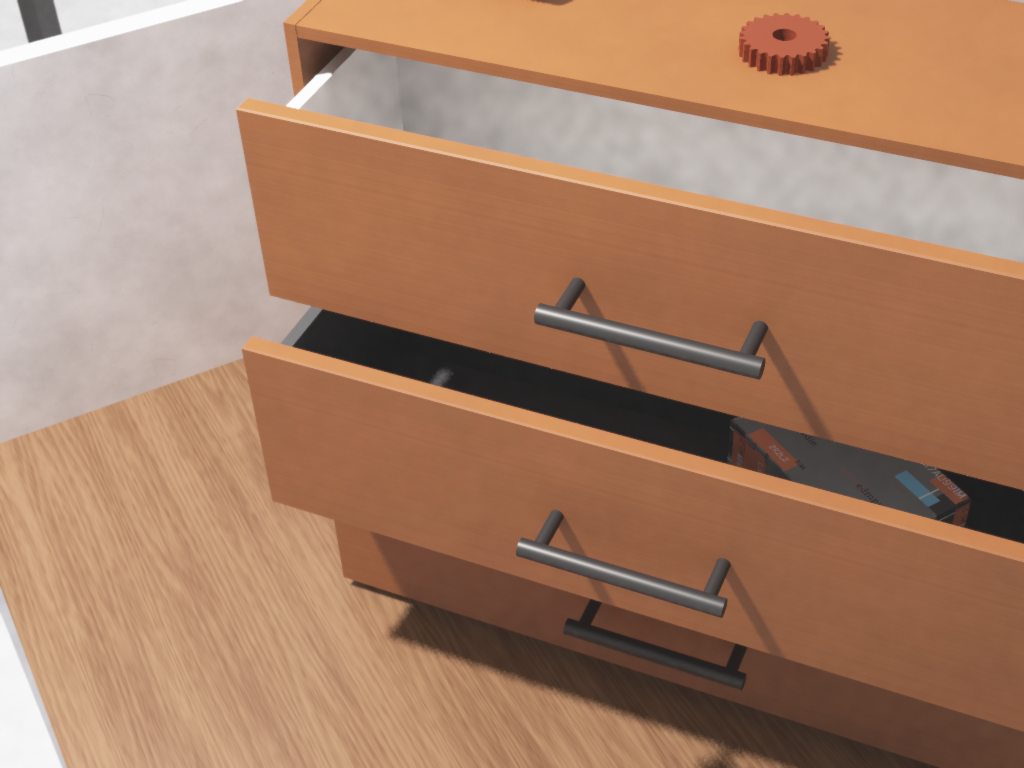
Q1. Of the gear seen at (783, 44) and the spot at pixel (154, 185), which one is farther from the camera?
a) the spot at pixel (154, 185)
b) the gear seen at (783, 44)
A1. a)

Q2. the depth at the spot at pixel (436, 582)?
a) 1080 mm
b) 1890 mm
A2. a)

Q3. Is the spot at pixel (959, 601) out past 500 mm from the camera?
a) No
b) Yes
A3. b)

